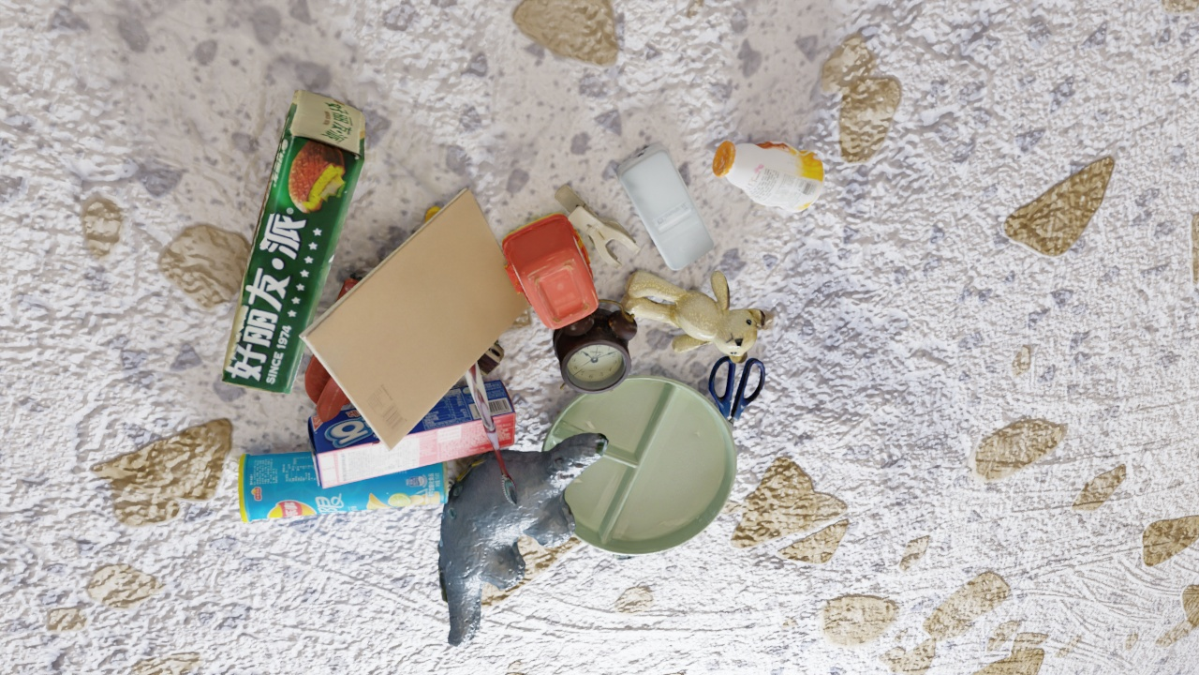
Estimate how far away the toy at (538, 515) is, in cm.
96.6
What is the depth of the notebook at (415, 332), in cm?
80.1
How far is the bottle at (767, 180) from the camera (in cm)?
84.3
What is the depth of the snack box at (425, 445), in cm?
89.5
